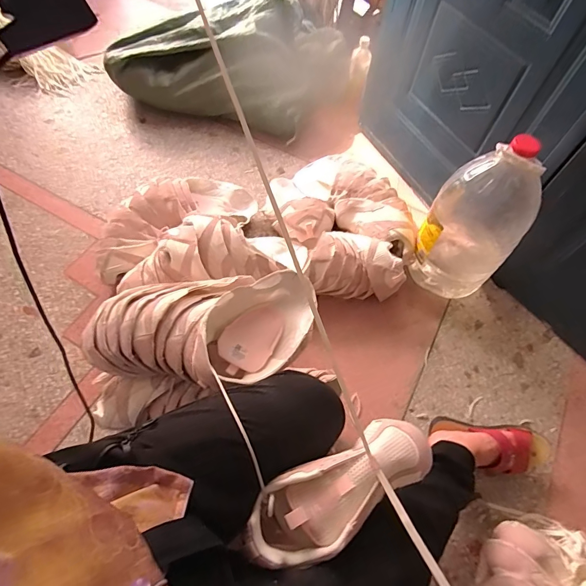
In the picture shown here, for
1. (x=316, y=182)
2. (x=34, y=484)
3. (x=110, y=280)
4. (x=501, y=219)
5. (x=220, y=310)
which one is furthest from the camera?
(x=316, y=182)

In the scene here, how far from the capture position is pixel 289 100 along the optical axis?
3.873 feet

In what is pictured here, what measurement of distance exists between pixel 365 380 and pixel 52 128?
1209 mm

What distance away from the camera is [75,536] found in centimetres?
19.7

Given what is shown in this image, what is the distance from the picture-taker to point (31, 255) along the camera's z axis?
38.23 inches

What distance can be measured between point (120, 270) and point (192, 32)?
0.770m

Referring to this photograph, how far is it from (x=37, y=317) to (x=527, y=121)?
3.767 feet

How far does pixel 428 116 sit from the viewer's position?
101.5cm

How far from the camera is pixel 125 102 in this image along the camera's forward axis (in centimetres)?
127.8

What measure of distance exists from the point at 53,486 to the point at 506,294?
106.5 cm

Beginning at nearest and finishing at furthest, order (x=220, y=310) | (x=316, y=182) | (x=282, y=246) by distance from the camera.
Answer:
(x=220, y=310) < (x=282, y=246) < (x=316, y=182)

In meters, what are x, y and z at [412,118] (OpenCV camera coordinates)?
(0.332, -0.485, 1.059)

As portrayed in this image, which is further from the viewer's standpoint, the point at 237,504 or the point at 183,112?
the point at 183,112

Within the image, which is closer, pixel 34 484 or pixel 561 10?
pixel 34 484

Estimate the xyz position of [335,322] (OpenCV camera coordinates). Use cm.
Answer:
(10.8, 7.3, 95.1)

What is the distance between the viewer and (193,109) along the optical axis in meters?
1.229

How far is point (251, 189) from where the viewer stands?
3.760 ft

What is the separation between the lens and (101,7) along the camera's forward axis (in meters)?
1.514

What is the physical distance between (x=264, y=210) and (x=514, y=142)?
609mm

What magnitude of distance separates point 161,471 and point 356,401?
0.575 m

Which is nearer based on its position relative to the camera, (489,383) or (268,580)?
(268,580)

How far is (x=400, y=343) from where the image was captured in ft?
3.087

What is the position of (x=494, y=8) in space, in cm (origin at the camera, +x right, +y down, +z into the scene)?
(38.8, -54.9, 73.5)
